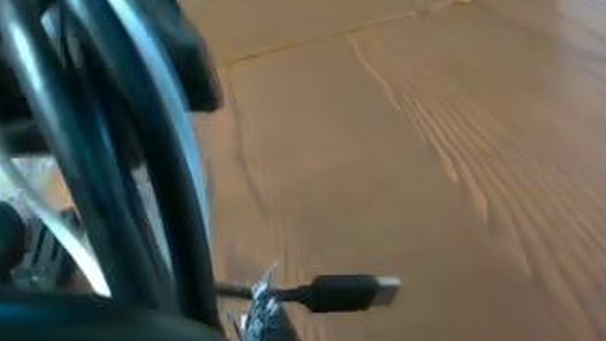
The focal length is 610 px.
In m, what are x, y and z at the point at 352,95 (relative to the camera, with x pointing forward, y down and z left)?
(0.803, -0.098, -0.061)

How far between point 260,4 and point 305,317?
587mm

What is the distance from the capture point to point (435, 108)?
737 mm

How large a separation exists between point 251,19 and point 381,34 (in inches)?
7.92

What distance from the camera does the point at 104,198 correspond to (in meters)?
0.065

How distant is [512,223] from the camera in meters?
0.553

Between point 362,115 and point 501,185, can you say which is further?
point 362,115

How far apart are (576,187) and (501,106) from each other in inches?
6.39

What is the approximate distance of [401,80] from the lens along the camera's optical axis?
0.814 metres

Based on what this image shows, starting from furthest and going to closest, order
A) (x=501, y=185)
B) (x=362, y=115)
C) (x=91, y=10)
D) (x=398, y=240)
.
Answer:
1. (x=362, y=115)
2. (x=501, y=185)
3. (x=398, y=240)
4. (x=91, y=10)

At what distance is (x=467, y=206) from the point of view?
1.900 ft

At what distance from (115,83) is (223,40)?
0.924m

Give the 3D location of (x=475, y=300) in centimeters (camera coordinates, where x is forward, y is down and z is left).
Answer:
(48.6, 9.5, -12.4)

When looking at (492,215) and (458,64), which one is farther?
(458,64)

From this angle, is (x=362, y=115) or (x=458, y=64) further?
(x=458, y=64)

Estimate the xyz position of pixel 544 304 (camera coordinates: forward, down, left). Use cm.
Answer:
(47.4, 9.4, -16.9)

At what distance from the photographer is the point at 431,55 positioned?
864 mm

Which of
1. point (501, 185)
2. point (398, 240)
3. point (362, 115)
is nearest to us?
point (398, 240)

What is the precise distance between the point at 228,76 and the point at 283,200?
0.363m

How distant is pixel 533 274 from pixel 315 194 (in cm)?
21.6

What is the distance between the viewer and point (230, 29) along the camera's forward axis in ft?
3.141

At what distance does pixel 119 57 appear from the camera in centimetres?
6.8

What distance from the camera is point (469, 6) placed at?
3.221 feet
